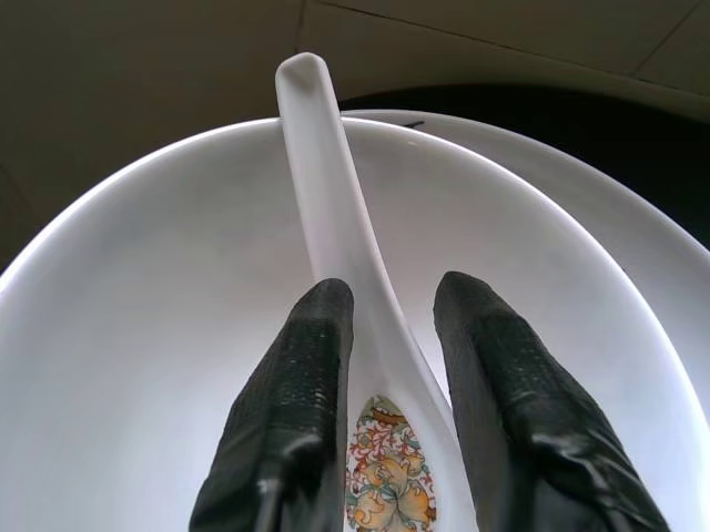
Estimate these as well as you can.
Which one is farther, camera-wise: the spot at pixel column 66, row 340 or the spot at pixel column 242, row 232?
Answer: The spot at pixel column 242, row 232
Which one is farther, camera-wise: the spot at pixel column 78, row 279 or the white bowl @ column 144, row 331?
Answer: The white bowl @ column 144, row 331
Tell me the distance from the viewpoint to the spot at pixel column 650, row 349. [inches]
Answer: Around 4.7 inches
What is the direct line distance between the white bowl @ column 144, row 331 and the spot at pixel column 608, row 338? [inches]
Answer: Around 5.2 inches
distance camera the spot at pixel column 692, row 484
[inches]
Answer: Around 4.3 inches
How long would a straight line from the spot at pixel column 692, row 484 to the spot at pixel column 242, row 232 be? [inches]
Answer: Around 5.4 inches
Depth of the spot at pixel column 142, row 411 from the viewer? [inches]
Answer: Around 5.0 inches
